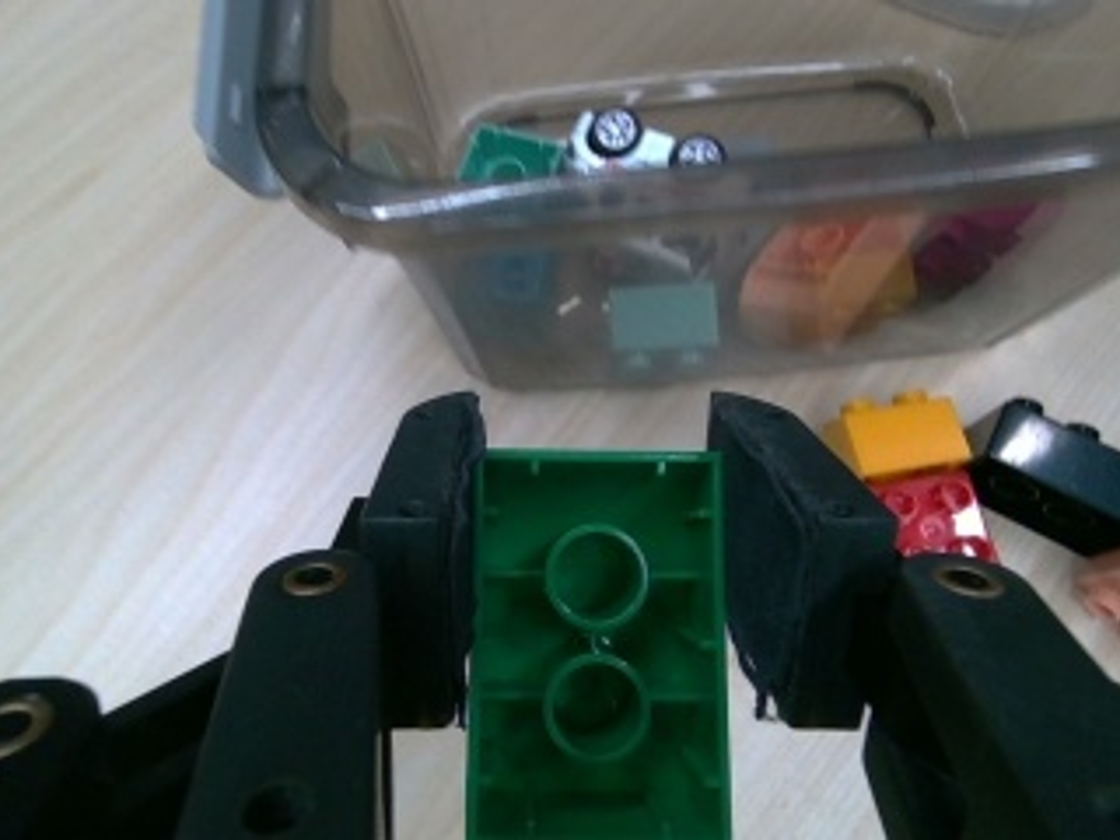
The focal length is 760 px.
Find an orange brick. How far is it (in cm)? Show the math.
Location: (890, 432)
Edge pixels: (889, 400), (903, 472)
Apparent size = √((903 - 889)² + (472 - 400)²) = 73 px
Real size ≈ 2.1 cm
Distance = focal length × real size / apparent size = 760 × 2.1 / 73 = 21.9 cm
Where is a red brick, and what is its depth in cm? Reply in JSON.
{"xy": [932, 516], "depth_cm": 21.7}
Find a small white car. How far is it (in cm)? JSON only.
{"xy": [635, 138], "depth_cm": 23.2}
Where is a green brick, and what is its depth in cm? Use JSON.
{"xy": [596, 631], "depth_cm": 8.4}
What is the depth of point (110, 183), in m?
0.301
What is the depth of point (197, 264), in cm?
28.5
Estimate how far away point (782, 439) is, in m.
0.091
